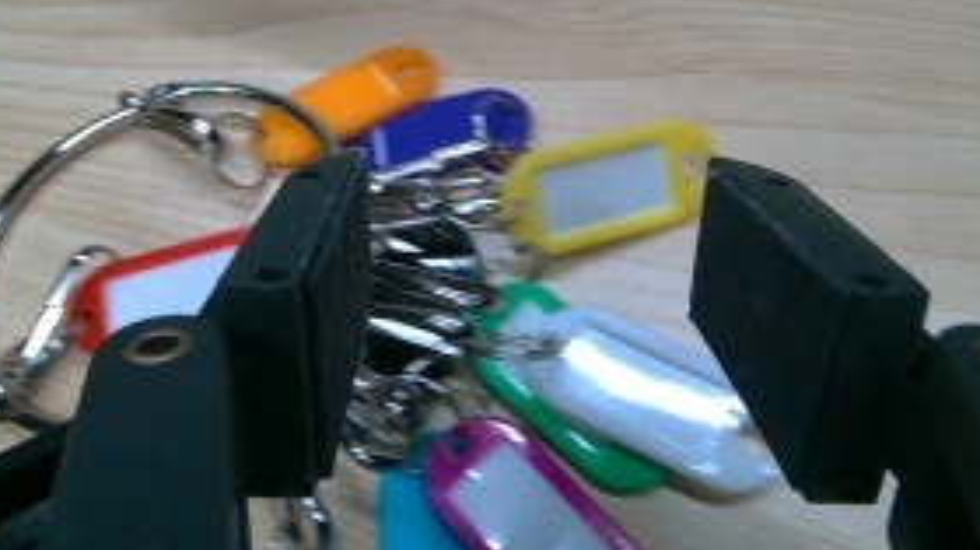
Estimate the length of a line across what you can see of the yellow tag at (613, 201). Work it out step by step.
True size ≈ 2.1 cm
Opposite edges: (599, 138), (621, 237)
Size in pixels = √((621 − 599)² + (237 − 138)²) = 101 px
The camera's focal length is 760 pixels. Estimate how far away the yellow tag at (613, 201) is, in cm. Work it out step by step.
Distance = focal length × true size / size in pixels = 760 × 2.1 / 101 = 15.8 cm
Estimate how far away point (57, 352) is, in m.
0.16
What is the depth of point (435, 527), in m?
0.12
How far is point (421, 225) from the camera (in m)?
0.15
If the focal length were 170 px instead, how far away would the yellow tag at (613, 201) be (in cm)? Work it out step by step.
Distance = focal length × true size / size in pixels = 170 × 2.1 / 101 = 3.5 cm
